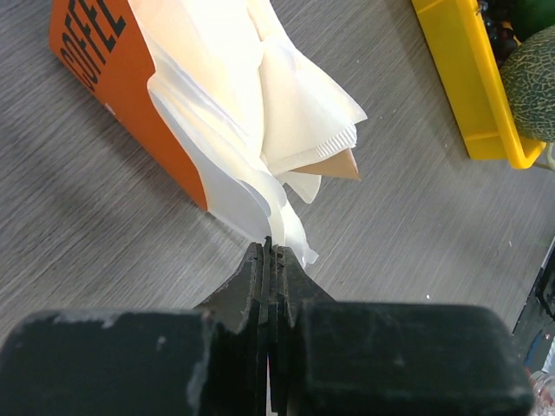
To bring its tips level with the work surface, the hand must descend 107 millimeters.
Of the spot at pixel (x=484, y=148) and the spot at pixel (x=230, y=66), the spot at pixel (x=230, y=66) is higher.
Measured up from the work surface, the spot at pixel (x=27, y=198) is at 0 millimeters.
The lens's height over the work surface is 237 millimeters.
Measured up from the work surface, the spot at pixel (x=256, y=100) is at 103 millimeters.
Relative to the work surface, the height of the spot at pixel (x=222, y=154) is 109 millimeters.
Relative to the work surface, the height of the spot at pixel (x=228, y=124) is 110 millimeters.
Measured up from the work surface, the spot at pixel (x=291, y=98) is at 108 millimeters.
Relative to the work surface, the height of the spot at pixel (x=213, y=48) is 113 millimeters.
